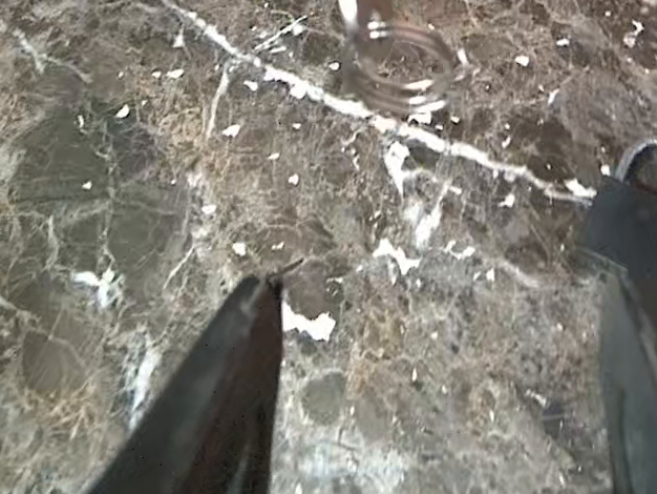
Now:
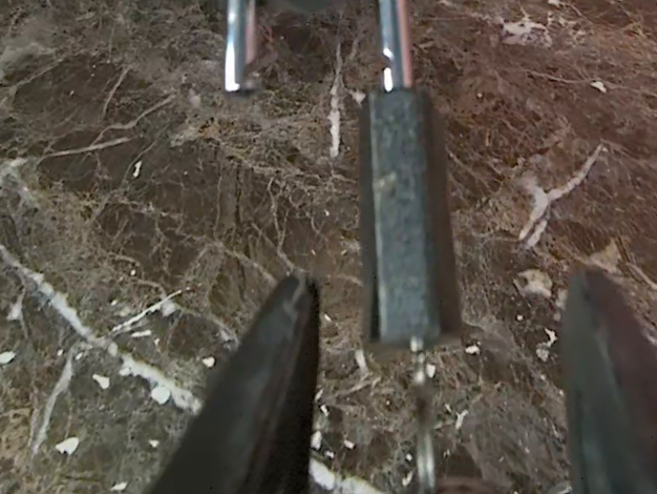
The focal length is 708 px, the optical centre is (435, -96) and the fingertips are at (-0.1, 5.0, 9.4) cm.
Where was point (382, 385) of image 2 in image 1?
[482, 74]
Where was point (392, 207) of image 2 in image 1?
out of view
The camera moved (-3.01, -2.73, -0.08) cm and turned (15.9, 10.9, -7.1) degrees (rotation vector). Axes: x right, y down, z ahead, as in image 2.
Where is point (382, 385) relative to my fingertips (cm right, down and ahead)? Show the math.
Same point in image 1: (482, 74)
Lens distortion: small, but non-square pixels can throw off triangulation
Depth by eye ~ 29.2 cm
Right of the camera ~ -2.2 cm
Down from the camera ~ 18.5 cm
From the fingertips = (right, down, depth) - fingertips = (-2.2, 18.5, 29.2) - (-0.1, 5.0, 9.4) = (-2.1, 13.5, 19.8) cm
Is that point where the fingertips would close? no
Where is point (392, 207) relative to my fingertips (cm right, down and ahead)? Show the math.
Same point in image 1: out of view, so can't triangulate
Depth by eye ~ 9.1 cm
Right of the camera ~ -0.6 cm
Down from the camera ~ 3.6 cm
From the fingertips = (right, down, depth) - fingertips = (-0.6, 3.6, 9.1) - (-0.1, 5.0, 9.4) = (-0.5, -1.4, -0.3) cm
Is that point where the fingertips would close? maybe
